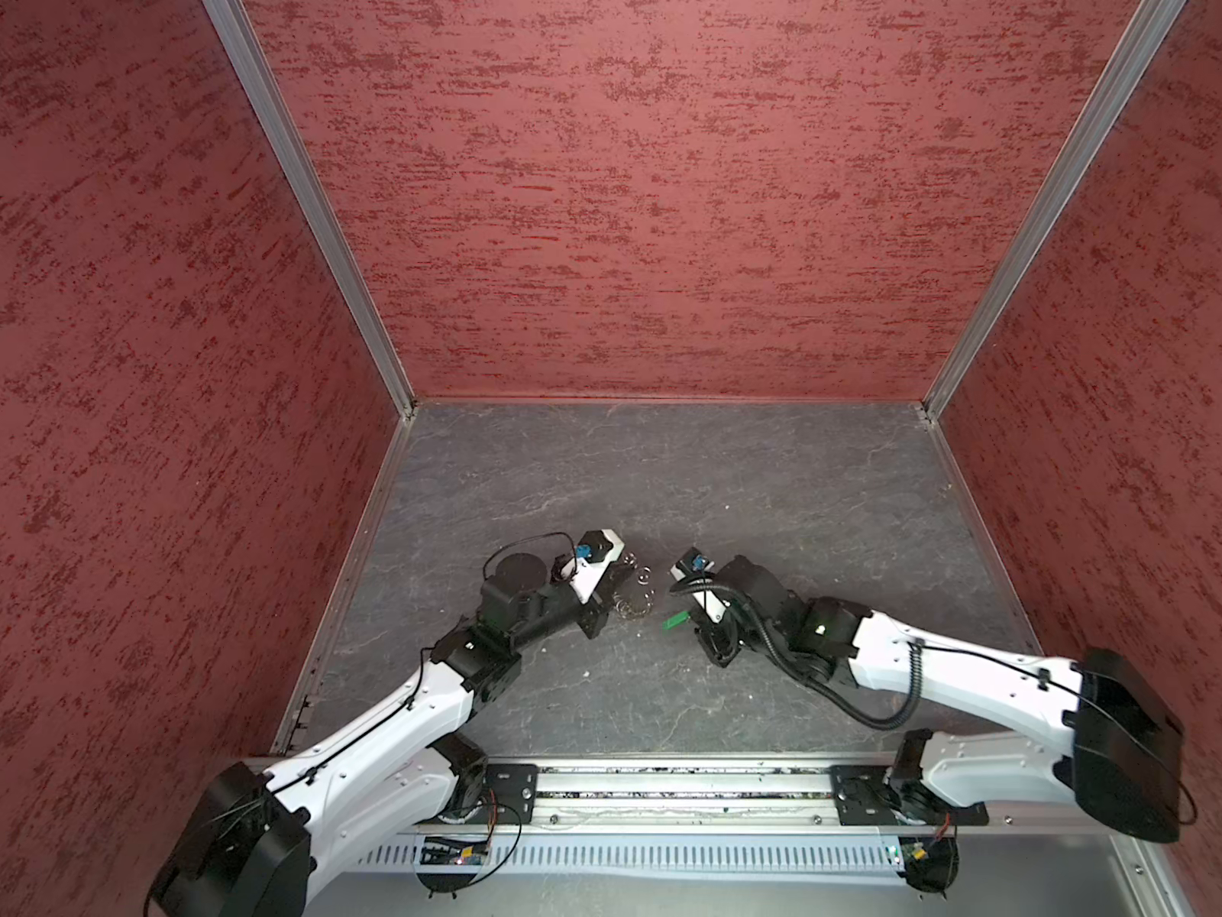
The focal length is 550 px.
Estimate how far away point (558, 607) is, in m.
0.680
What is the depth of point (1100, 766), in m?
0.425
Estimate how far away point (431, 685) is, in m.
0.556
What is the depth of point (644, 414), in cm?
122.2
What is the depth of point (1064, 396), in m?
0.900
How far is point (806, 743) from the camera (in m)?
0.802
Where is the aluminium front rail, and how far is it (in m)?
(808, 792), 0.766 m
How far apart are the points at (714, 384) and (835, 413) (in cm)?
27.6
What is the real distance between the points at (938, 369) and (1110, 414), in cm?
42.5
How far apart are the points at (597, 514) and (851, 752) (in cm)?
56.2
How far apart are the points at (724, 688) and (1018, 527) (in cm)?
62.1
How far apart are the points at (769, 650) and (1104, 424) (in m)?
0.648
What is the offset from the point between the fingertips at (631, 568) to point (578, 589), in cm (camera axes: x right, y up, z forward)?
-6.4, -0.9, -8.2
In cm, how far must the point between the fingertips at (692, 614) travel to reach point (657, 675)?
13.0
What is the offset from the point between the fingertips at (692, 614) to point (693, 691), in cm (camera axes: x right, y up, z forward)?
0.6, -13.1, 4.2
